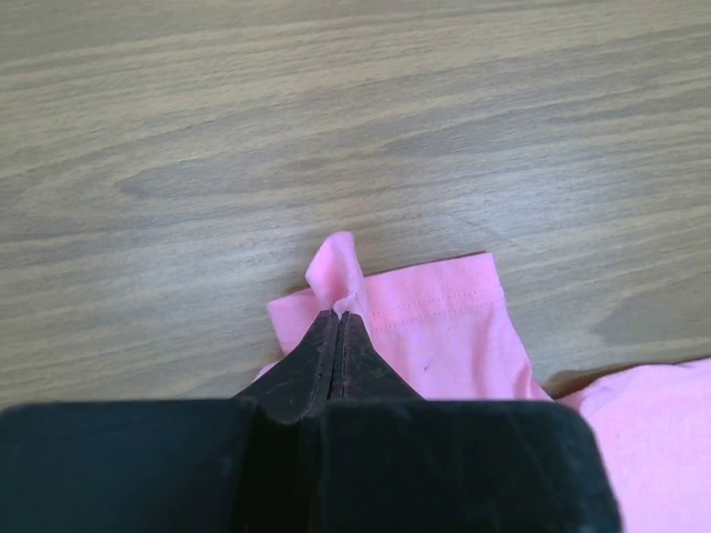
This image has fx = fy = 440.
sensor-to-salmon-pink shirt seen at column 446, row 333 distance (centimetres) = 19.3
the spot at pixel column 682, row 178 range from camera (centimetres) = 19.3
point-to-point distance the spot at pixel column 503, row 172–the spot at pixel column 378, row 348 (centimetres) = 9.5
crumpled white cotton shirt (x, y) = Not in the image
